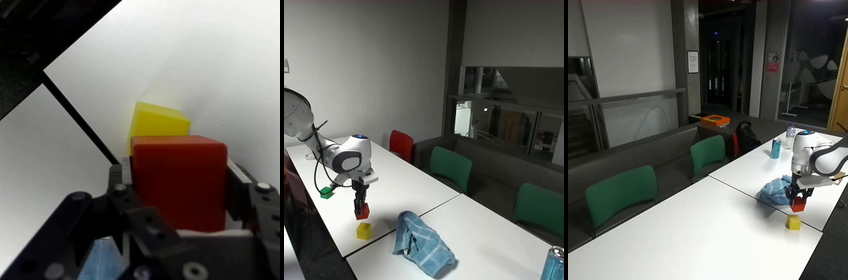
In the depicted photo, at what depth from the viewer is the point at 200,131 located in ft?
0.987

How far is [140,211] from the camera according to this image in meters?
0.100

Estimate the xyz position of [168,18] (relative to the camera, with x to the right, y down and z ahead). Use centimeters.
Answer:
(2.7, -12.0, 26.6)

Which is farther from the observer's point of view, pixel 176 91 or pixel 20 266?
pixel 176 91

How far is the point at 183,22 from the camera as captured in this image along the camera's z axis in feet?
0.878

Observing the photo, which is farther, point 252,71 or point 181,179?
point 252,71

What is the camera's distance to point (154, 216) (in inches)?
3.81

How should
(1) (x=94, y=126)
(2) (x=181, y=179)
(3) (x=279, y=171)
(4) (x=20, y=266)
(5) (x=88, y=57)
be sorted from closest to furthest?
(4) (x=20, y=266) → (2) (x=181, y=179) → (5) (x=88, y=57) → (1) (x=94, y=126) → (3) (x=279, y=171)

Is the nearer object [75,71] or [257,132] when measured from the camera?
[75,71]

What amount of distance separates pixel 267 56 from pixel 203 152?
186 millimetres

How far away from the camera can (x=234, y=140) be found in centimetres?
30.5

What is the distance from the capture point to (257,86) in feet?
0.948

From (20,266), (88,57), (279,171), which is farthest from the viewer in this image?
(279,171)

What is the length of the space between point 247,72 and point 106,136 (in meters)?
0.163

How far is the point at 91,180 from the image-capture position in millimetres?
317

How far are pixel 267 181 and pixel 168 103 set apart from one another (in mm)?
150

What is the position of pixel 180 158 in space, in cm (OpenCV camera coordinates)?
(2.2, 1.0, 14.8)

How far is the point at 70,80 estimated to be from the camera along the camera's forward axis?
0.917 feet

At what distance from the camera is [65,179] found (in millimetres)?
315

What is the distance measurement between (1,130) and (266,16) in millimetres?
303

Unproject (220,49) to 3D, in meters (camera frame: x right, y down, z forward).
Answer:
(0.081, -0.092, 0.276)

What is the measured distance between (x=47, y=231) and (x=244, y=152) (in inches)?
10.39
